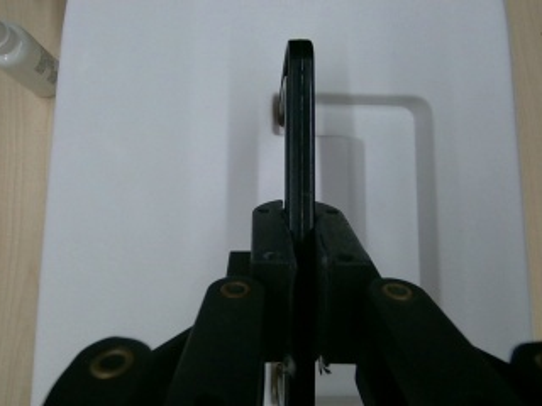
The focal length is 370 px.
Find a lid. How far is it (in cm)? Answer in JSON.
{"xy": [153, 170], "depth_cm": 13.9}
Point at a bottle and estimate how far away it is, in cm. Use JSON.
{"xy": [12, 51], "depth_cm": 23.8}
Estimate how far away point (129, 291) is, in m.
0.121
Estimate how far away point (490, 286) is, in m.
0.135
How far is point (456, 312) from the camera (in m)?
0.126
